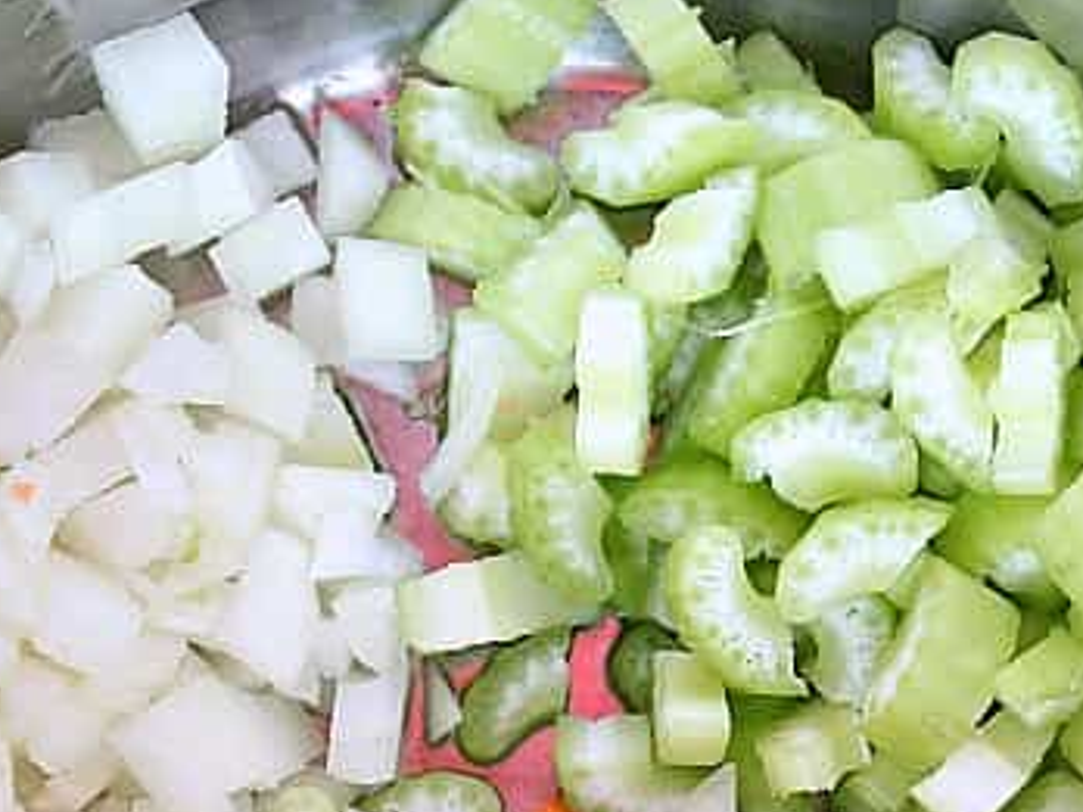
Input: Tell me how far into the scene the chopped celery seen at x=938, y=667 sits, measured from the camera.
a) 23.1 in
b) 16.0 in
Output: b) 16.0 in
